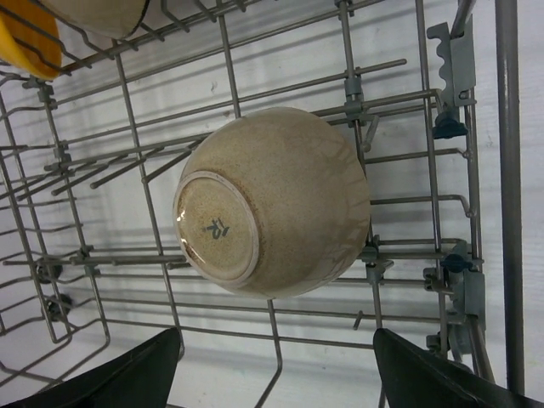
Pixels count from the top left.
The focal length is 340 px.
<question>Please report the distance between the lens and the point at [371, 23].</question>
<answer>The estimated depth of the point at [371, 23] from the camera is 20.3 centimetres.</answer>
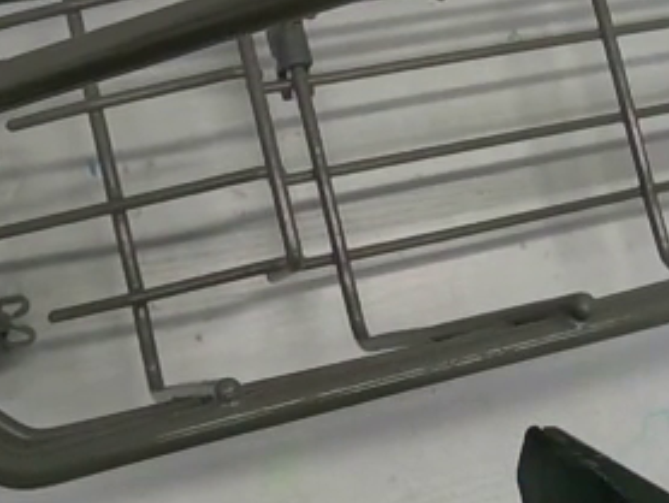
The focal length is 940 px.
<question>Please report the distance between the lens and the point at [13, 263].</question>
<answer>The estimated depth of the point at [13, 263] from the camera is 28.7 centimetres.</answer>
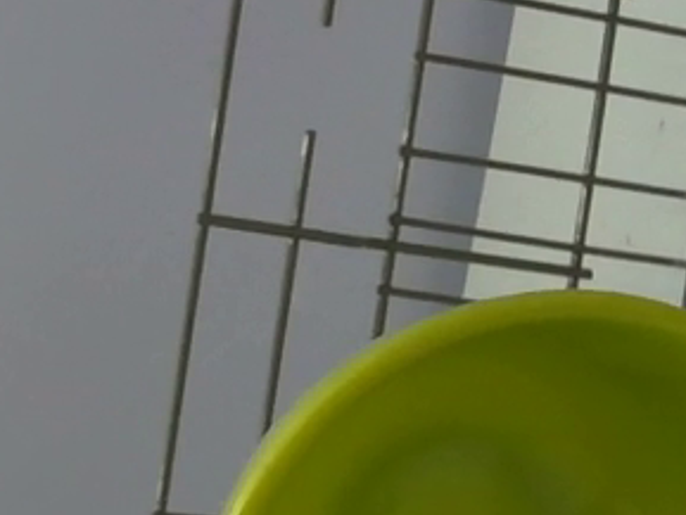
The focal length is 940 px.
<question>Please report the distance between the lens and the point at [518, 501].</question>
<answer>The estimated depth of the point at [518, 501] from the camera is 16.2 centimetres.</answer>
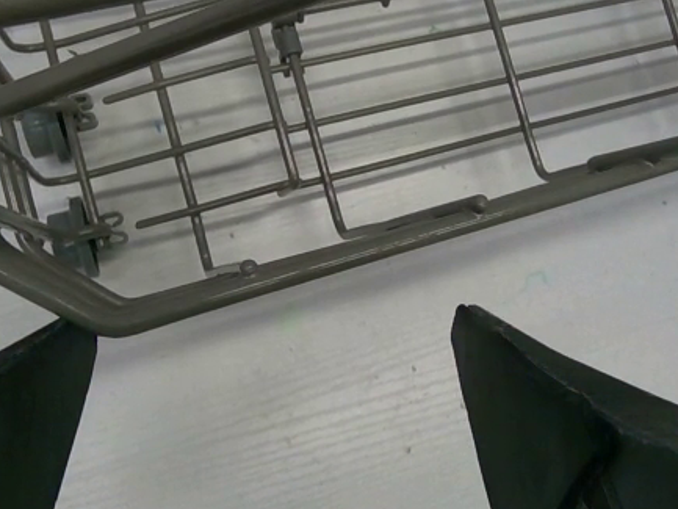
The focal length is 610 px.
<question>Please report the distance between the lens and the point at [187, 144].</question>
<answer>The estimated depth of the point at [187, 144] from the camera is 29.1 centimetres.</answer>
